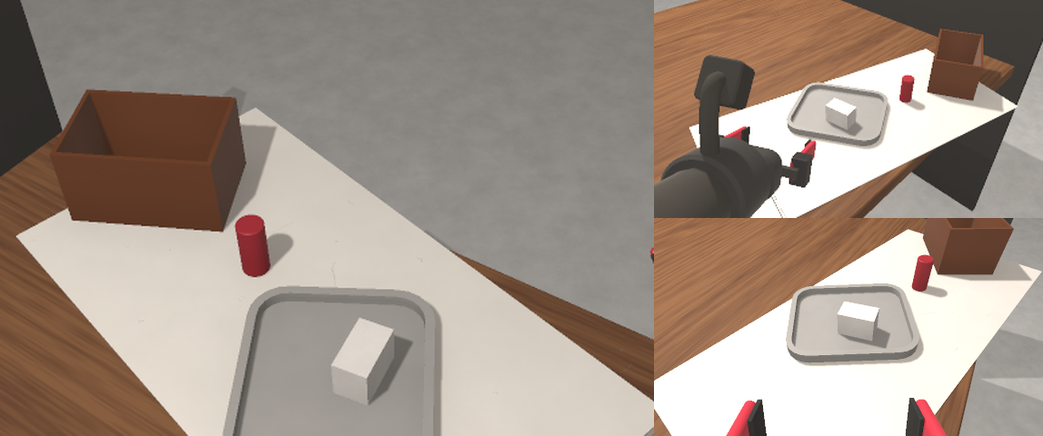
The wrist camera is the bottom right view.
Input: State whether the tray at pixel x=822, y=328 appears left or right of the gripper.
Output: left
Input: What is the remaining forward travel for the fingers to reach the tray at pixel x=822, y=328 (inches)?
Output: 8.8 in
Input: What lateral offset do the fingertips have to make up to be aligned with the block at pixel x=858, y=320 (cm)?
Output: right 2.8 cm
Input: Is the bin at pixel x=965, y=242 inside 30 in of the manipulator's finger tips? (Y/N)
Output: Y
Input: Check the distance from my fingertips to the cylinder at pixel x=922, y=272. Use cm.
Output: 31.3 cm
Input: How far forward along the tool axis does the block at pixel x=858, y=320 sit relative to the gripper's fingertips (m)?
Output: 0.192 m
